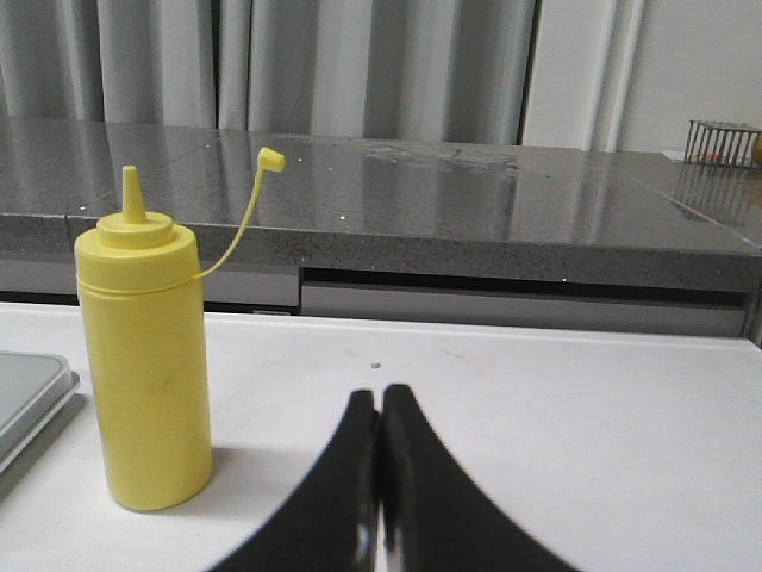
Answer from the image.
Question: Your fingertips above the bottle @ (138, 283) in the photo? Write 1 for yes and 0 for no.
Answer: 0.

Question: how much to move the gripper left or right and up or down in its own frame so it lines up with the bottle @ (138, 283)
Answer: 4.9 inches left, then 1.5 inches down.

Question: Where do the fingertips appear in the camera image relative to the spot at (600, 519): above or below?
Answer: Above.

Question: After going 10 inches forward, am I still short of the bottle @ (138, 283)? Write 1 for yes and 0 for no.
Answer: 0

